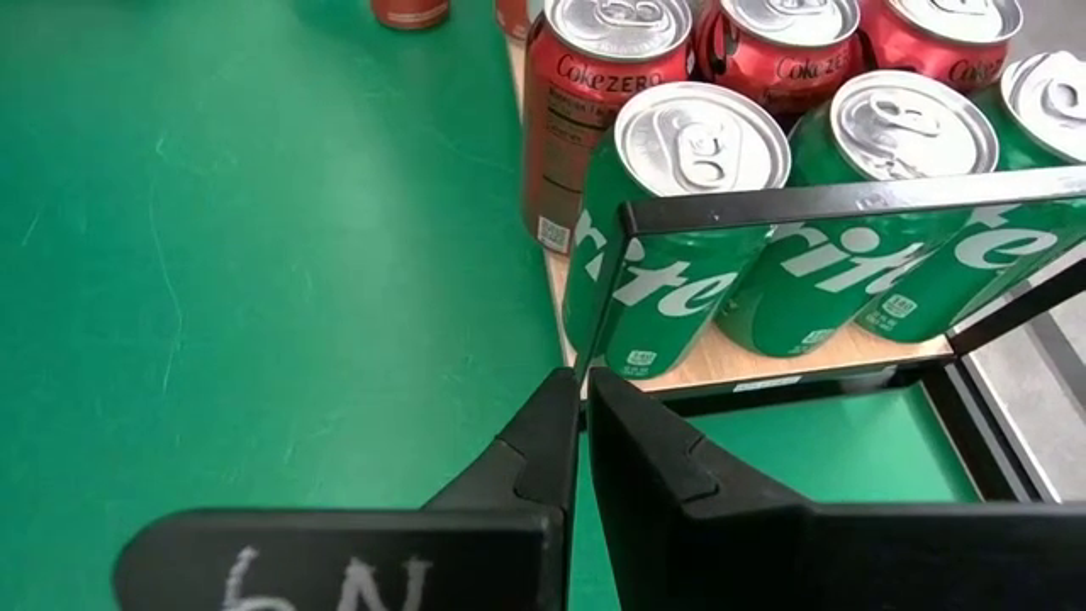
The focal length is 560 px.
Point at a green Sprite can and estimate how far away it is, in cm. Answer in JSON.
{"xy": [691, 143], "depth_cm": 16.7}
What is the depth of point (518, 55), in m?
0.37
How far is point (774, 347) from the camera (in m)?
0.25
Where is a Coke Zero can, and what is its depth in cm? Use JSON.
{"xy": [940, 39], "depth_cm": 20.4}
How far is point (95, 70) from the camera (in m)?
0.40
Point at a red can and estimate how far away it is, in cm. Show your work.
Position in the image: (771, 43)
Opposite edges: (698, 58), (849, 58)
Apparent size = 849 - 698 = 151 px
Real size ~ 5.5 cm
Distance = focal length * real size / apparent size = 560 * 5.5 / 151 = 20.4 cm
